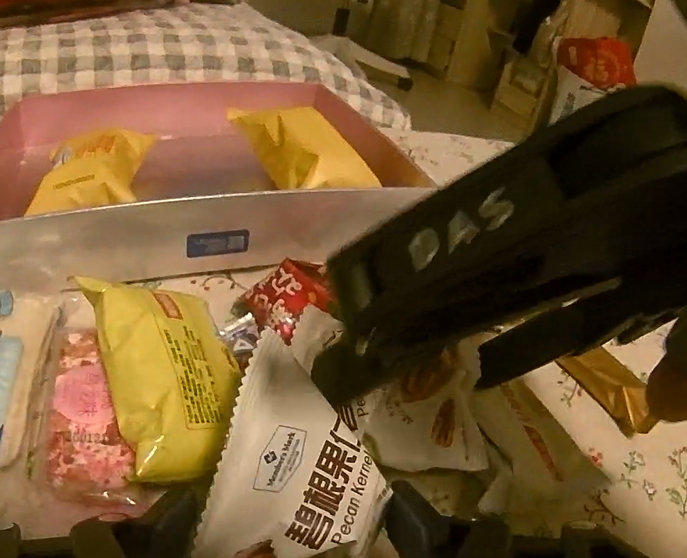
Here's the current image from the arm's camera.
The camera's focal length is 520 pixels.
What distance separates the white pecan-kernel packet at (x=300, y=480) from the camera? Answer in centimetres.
12.0
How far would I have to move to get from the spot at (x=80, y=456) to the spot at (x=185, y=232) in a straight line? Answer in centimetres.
12.4
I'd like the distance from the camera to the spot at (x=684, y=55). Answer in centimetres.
145.1
